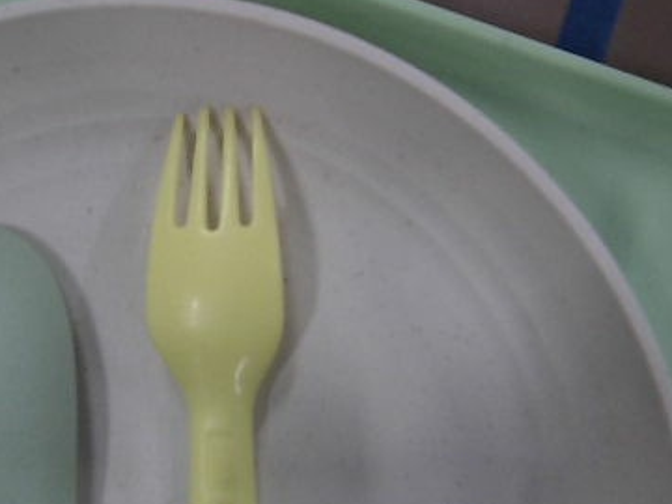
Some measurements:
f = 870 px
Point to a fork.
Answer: x=215, y=307
